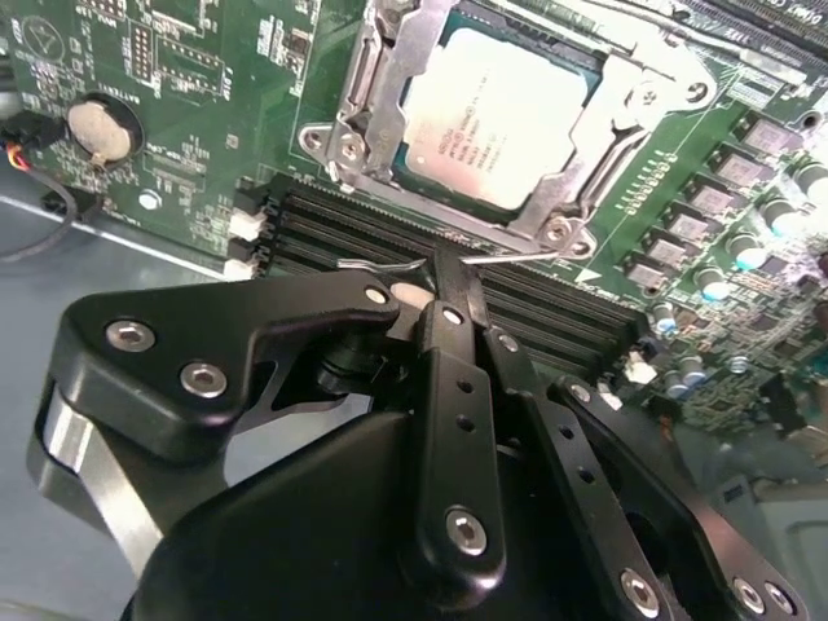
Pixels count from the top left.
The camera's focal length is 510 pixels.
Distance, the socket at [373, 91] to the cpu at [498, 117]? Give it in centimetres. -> 3.6 cm
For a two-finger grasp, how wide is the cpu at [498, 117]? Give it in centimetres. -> 4.9 cm
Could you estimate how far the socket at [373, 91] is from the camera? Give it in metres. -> 0.144 m
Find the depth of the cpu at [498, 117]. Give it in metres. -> 0.142 m
